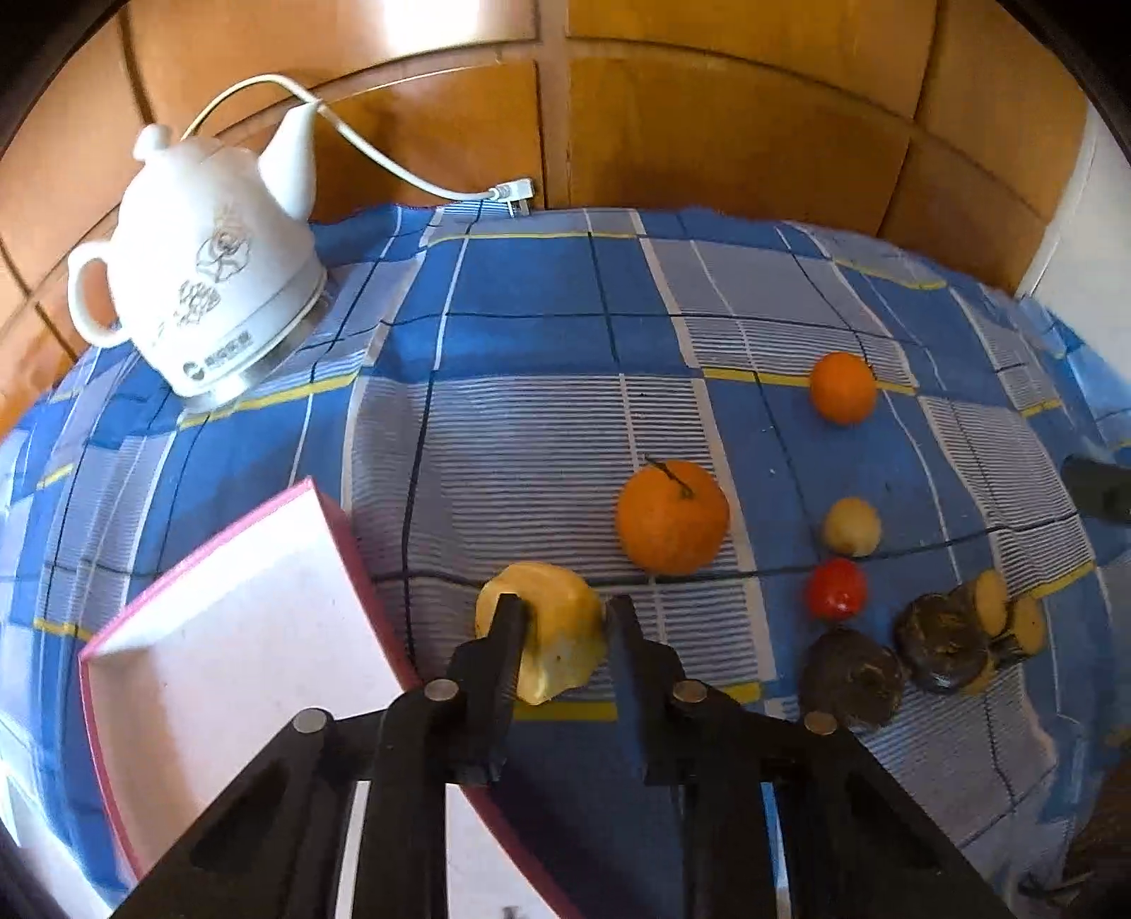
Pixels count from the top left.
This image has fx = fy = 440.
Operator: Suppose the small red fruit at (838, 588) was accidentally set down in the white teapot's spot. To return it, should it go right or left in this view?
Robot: right
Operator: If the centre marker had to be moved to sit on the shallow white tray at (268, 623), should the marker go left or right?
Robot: left
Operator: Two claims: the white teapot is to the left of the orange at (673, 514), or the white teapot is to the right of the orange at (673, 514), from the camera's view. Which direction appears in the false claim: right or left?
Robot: right
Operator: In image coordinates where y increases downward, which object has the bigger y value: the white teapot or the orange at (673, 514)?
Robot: the orange
